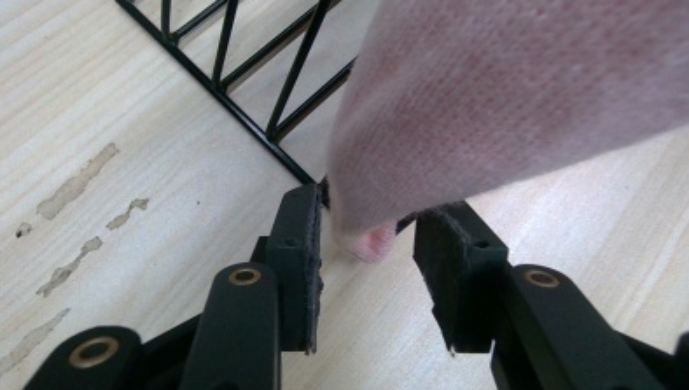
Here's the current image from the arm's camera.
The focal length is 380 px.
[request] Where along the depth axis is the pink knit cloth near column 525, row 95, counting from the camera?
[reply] It's roughly 5.2 centimeters from the lens.
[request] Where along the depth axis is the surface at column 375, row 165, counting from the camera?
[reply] It's roughly 7.9 centimeters from the lens.
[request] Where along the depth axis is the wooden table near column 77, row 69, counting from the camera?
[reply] It's roughly 16.2 centimeters from the lens.
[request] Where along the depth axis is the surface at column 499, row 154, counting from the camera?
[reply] It's roughly 6.1 centimeters from the lens.
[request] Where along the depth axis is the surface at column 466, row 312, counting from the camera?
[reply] It's roughly 7.9 centimeters from the lens.
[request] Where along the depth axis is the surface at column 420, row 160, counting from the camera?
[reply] It's roughly 7.0 centimeters from the lens.
